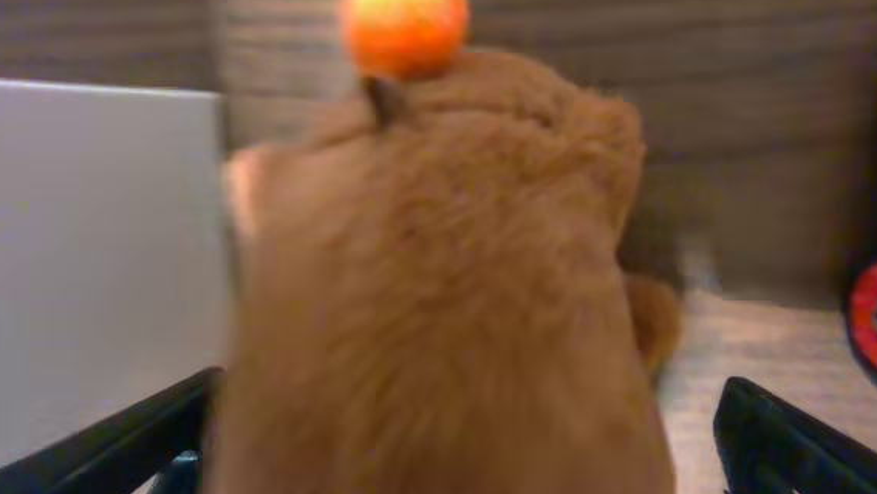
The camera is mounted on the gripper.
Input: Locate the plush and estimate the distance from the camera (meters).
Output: column 443, row 310, 0.08 metres
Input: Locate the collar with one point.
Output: I can't spot any collar.
